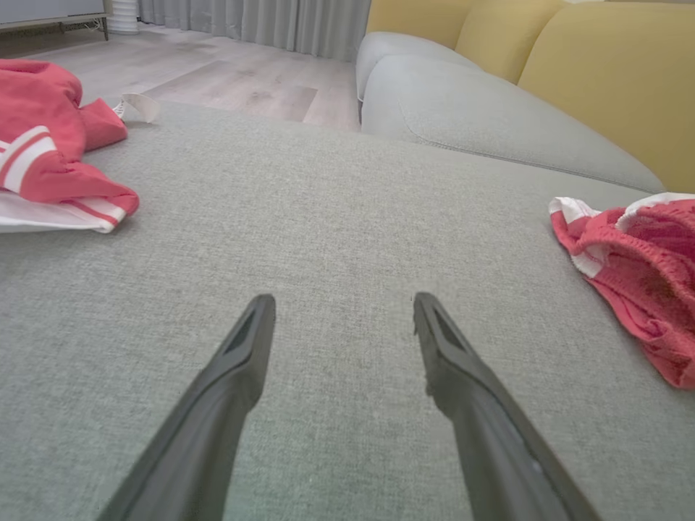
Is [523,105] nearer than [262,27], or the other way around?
[523,105]

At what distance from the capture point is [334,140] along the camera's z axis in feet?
1.216

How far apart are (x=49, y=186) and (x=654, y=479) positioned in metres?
0.320

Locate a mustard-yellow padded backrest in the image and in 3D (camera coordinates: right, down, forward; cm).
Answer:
(639, 87), at (71.0, -42.1, 85.4)

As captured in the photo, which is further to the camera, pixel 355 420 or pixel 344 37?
pixel 344 37

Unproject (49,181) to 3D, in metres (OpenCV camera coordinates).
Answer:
(-0.155, -0.041, 0.179)

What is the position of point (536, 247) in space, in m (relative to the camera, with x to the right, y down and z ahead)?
(0.136, -0.009, 0.255)

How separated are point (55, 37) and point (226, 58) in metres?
1.067

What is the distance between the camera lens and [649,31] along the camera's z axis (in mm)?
860

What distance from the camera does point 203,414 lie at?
2.61 inches

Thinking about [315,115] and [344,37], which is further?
[344,37]

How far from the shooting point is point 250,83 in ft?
6.768

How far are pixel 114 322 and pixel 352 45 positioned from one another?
3737 millimetres

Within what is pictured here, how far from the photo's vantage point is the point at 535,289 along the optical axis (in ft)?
0.711

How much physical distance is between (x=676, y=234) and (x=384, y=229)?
17.3cm

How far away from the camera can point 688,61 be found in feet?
2.412

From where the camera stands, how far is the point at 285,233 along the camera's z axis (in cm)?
21.9

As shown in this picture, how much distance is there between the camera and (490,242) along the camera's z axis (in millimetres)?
249
